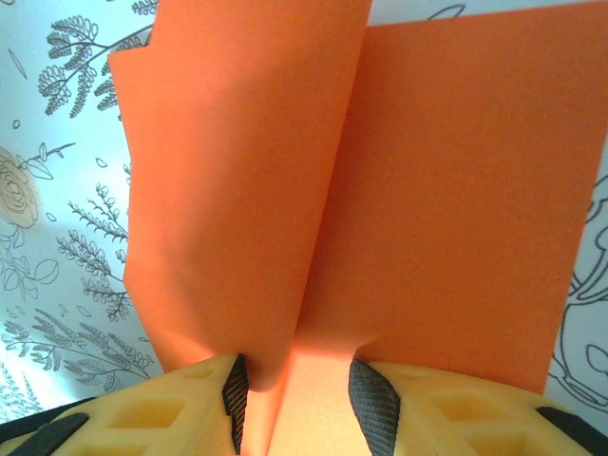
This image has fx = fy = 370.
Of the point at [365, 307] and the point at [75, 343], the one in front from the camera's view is the point at [365, 307].
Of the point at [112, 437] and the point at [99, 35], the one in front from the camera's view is the point at [112, 437].
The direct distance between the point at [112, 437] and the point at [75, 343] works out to 0.112 m.
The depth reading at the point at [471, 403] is 0.069 m.
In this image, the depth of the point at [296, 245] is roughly 0.080 m.
